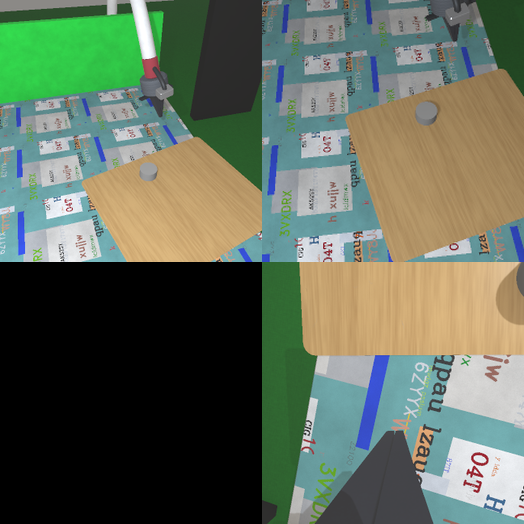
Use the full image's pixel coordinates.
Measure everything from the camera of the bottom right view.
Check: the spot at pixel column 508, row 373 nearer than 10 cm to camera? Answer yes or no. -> no
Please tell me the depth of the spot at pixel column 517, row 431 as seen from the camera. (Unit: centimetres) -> about 18.0 cm
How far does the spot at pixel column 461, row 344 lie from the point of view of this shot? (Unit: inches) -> about 7.2 in
